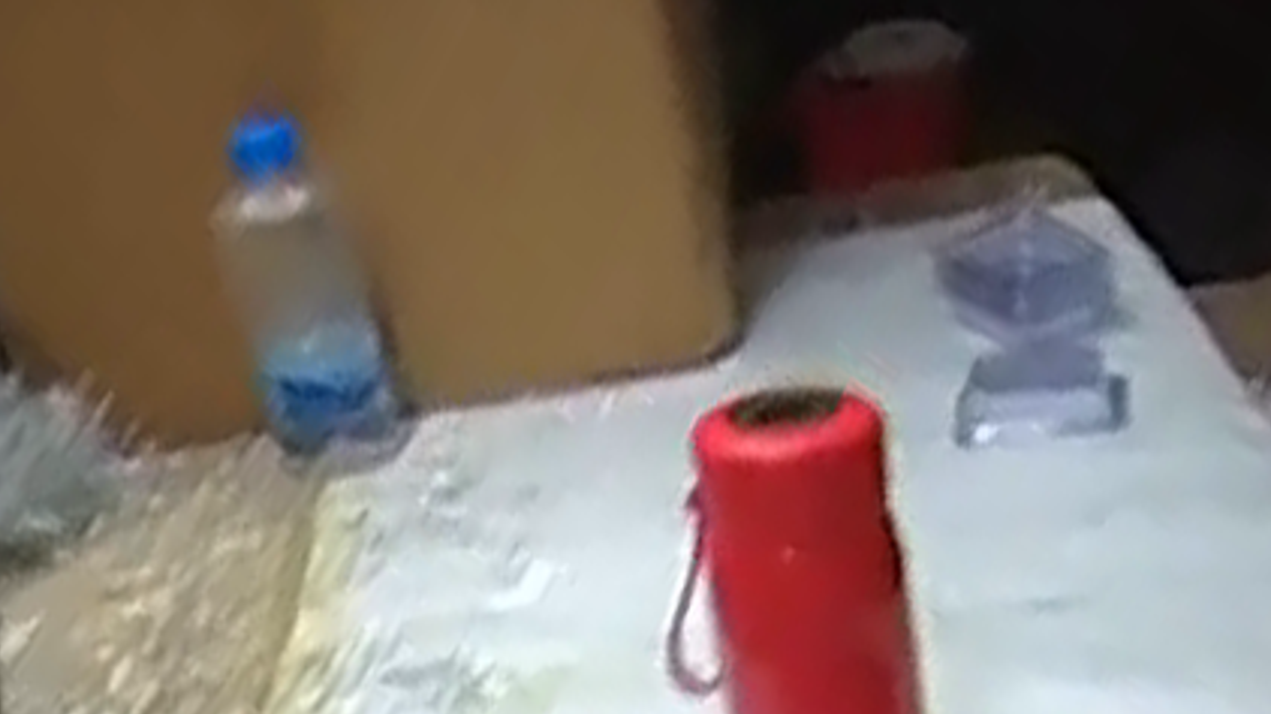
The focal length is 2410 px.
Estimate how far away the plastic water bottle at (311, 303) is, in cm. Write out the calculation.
Endpoints: (252, 111), (351, 448)
Real span ≈ 18.4 cm
Span in pixels = √((351 − 252)² + (448 − 111)²) = 351 px
Distance from the camera = focal length × real span / span in pixels = 2410 × 18.4 / 351 = 126.3 cm
